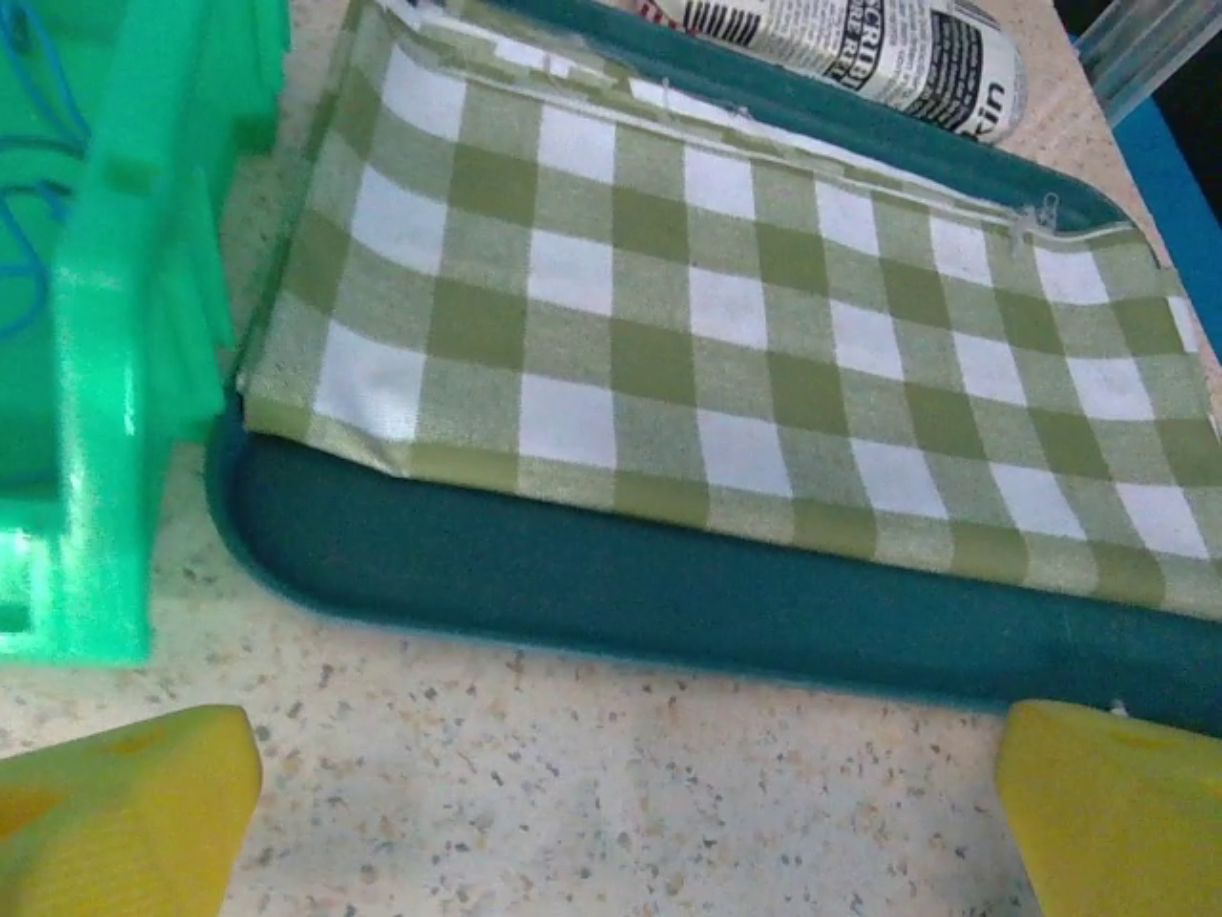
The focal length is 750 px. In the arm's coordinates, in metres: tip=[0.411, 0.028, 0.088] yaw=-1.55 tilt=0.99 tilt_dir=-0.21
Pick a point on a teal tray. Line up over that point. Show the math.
Teal tray: pixel (631, 593)
Going straight down, the gripper lands at: (507, 794)
Offset right in the picture ≈ 0.026 m
Offset up in the picture ≈ 0.044 m
Picture right, in the arm's axes = (cos(yaw), sin(yaw)) = (cos(-1.55), sin(-1.55)) = (0.021, -1.000)
Picture up, in the arm's axes = (-sin(yaw), cos(yaw)) = (1.000, 0.021)
Move = offset right * picture right + offset up * picture up = 0.026 * (0.021, -1.000) + 0.044 * (1.000, 0.021) = (0.045, -0.025) m
Target = tip + move = (0.411, 0.028) + (0.045, -0.025) = (0.456, 0.003) m
Distance to move = sqrt(0.045^2 + (-0.025)^2) = 0.051 m
Lined up already (within 0.02 m)? 0.051 >= 0.02, so no
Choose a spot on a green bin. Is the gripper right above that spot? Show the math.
Green bin: pixel (115, 383)
Going straight down, the gripper lands at: (507, 794)
Offset right in the picture ≈ -0.070 m
Offset up in the picture ≈ 0.044 m
Picture right, in the arm's axes = (cos(yaw), sin(yaw)) = (cos(-1.55), sin(-1.55)) = (0.021, -1.000)
Picture up, in the arm's axes = (-sin(yaw), cos(yaw)) = (1.000, 0.021)
Move = offset right * picture right + offset up * picture up = -0.070 * (0.021, -1.000) + 0.044 * (1.000, 0.021) = (0.043, 0.071) m
Target = tip + move = (0.411, 0.028) + (0.043, 0.071) = (0.454, 0.099) m
Distance to move = sqrt(0.043^2 + 0.071^2) = 0.083 m
Lined up (within 0.02 m)? 0.083 >= 0.02, so no
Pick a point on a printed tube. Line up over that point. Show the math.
Printed tube: pixel (860, 48)
Going straight down, the gripper lands at: (507, 794)
Offset right in the picture ≈ 0.103 m
Offset up in the picture ≈ 0.242 m
Picture right, in the arm's axes = (cos(yaw), sin(yaw)) = (cos(-1.55), sin(-1.55)) = (0.021, -1.000)
Picture up, in the arm's axes = (-sin(yaw), cos(yaw)) = (1.000, 0.021)
Move = offset right * picture right + offset up * picture up = 0.103 * (0.021, -1.000) + 0.242 * (1.000, 0.021) = (0.244, -0.098) m
Target = tip + move = (0.411, 0.028) + (0.244, -0.098) = (0.655, -0.070) m
Distance to move = sqrt(0.244^2 + (-0.098)^2) = 0.263 m
Lined up already (within 0.02 m)? 0.263 >= 0.02, so no
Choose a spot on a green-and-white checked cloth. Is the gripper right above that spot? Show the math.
Green-and-white checked cloth: pixel (764, 383)
Going straight down, the gripper lands at: (507, 794)
Offset right in the picture ≈ 0.064 m
Offset up in the picture ≈ 0.109 m
Picture right, in the arm's axes = (cos(yaw), sin(yaw)) = (cos(-1.55), sin(-1.55)) = (0.021, -1.000)
Picture up, in the arm's axes = (-sin(yaw), cos(yaw)) = (1.000, 0.021)
Move = offset right * picture right + offset up * picture up = 0.064 * (0.021, -1.000) + 0.109 * (1.000, 0.021) = (0.110, -0.062) m
Target = tip + move = (0.411, 0.028) + (0.110, -0.062) = (0.521, -0.034) m
Distance to move = sqrt(0.110^2 + (-0.062)^2) = 0.126 m
Lined up (within 0.02 m)? 0.126 >= 0.02, so no
